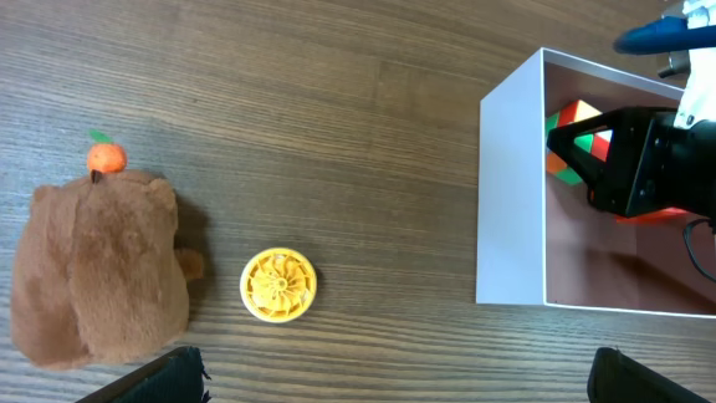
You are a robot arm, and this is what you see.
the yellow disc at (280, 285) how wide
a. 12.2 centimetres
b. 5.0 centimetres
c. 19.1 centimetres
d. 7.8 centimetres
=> b
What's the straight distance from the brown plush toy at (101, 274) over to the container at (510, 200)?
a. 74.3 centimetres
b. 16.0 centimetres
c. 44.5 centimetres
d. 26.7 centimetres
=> d
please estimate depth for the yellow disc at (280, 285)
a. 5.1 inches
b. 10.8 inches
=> b
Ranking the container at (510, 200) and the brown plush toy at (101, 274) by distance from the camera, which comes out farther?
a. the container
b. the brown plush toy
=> a
